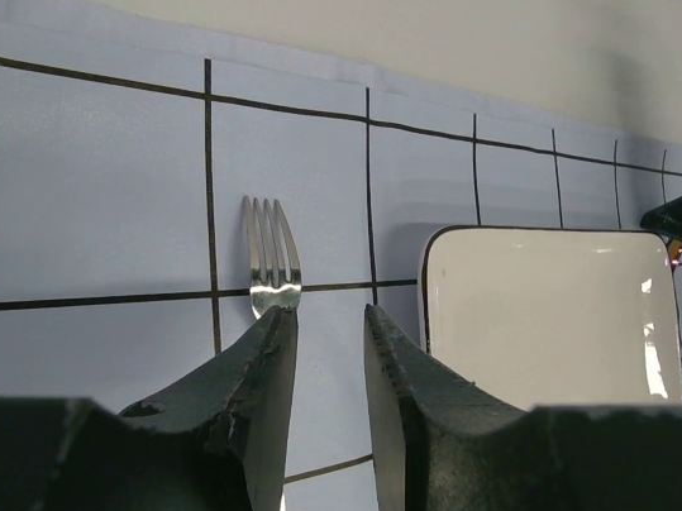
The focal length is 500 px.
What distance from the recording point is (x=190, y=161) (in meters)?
0.200

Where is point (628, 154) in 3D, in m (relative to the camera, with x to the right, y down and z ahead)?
(0.234, -0.082, 0.407)

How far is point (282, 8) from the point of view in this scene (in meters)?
0.232

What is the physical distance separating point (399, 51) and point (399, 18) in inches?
0.77

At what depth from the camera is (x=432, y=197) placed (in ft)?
0.901

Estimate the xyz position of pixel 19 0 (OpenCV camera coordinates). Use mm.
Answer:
(-112, -89, 169)

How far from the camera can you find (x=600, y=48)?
0.400m

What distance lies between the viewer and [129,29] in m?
0.191

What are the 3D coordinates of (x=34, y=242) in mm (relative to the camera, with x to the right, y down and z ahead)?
(-105, -5, 167)

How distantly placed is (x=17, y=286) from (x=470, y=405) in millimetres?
156

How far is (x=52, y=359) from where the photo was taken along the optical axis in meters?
0.167

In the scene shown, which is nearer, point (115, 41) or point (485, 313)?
point (115, 41)

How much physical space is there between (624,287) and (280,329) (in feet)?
1.055

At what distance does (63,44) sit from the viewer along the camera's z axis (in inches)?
6.95

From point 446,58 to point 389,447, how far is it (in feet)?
0.860

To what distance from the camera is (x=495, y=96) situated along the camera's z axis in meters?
0.315

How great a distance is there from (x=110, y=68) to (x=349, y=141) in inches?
4.37

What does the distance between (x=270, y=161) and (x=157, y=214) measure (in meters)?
0.056

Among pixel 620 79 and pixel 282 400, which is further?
pixel 620 79

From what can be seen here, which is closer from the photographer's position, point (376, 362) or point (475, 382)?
point (376, 362)

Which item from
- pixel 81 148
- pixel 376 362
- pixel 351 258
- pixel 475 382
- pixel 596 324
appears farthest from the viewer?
pixel 596 324

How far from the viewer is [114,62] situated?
7.33 inches

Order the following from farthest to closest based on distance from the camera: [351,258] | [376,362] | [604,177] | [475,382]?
[604,177] → [475,382] → [351,258] → [376,362]
